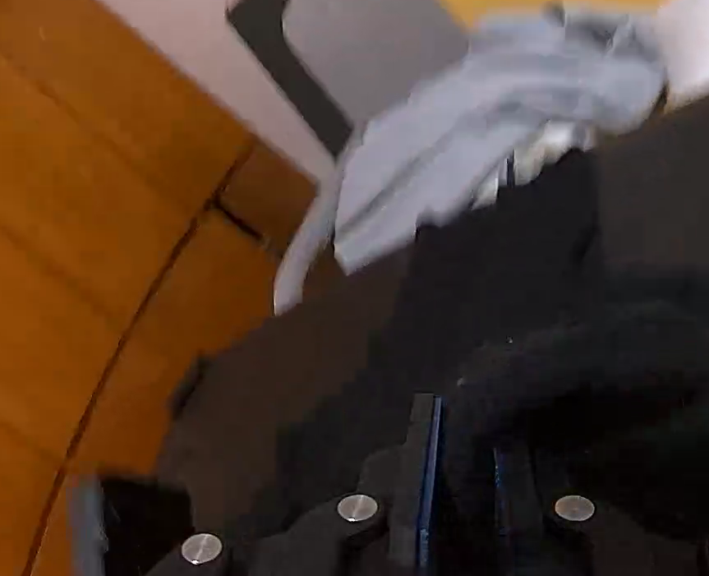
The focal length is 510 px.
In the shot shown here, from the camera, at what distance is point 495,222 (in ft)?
1.273

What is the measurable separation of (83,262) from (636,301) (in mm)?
1269

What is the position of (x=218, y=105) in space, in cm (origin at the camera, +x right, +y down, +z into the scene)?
(-45.8, -57.7, 154.6)

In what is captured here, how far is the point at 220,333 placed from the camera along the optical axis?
52.37 inches

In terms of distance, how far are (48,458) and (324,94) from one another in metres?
1.085

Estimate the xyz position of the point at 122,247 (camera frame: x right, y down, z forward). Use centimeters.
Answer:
(-61.9, -9.9, 125.1)

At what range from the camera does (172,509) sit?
296 mm

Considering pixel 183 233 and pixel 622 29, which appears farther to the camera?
pixel 183 233

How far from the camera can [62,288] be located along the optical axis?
1.125 m

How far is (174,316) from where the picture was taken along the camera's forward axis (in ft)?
4.188

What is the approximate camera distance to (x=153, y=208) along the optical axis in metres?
1.330

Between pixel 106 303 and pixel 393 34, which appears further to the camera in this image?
pixel 106 303

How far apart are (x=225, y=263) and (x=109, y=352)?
0.417 meters

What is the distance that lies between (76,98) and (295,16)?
28.44 inches

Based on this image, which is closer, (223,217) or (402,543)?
(402,543)

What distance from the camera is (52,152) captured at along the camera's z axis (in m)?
1.185

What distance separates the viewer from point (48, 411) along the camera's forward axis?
102.1cm

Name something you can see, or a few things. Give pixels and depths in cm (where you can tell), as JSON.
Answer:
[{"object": "bunched sleeve", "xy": [706, 356]}, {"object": "pale grey garment", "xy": [501, 93], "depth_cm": 67.7}, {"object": "table", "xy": [706, 182], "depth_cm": 23.7}]
